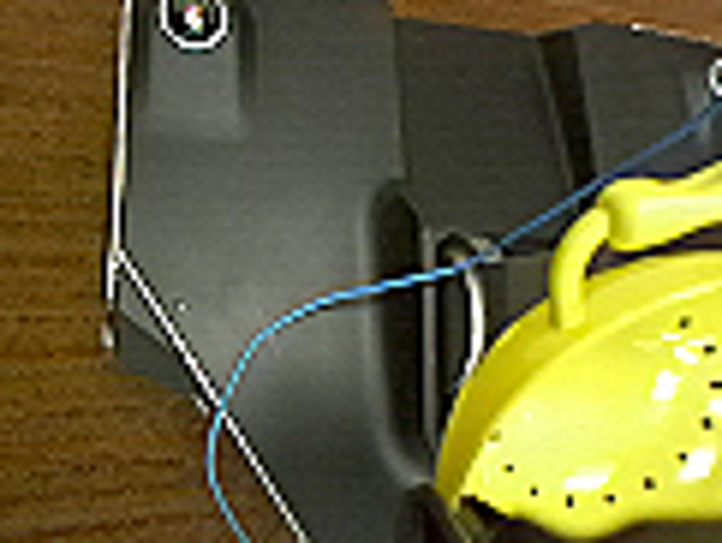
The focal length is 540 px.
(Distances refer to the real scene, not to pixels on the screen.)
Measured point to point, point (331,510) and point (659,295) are 31.3 centimeters apart.
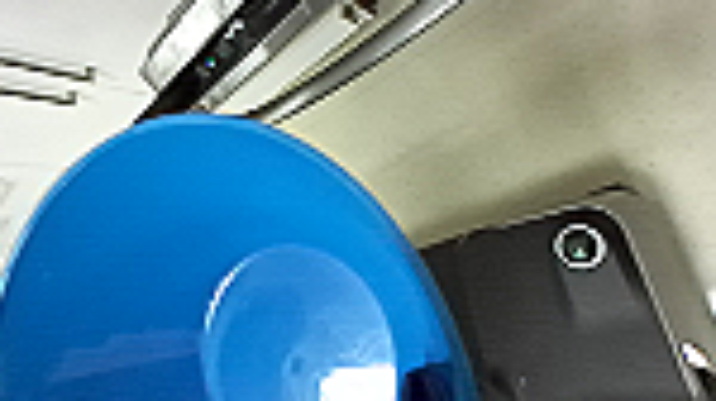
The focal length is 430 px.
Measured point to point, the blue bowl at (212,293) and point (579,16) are 86.2 centimeters apart.
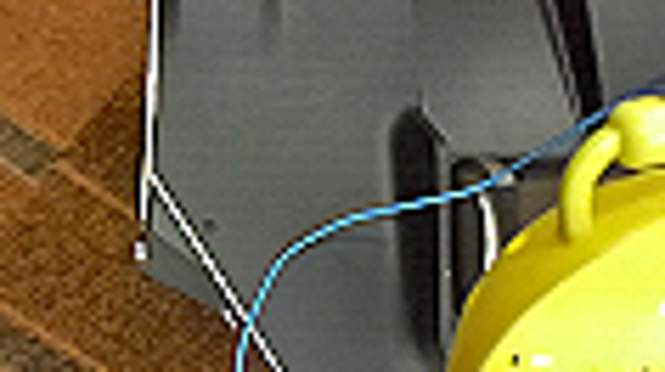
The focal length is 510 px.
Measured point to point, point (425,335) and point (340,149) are 17.0 centimeters apart.
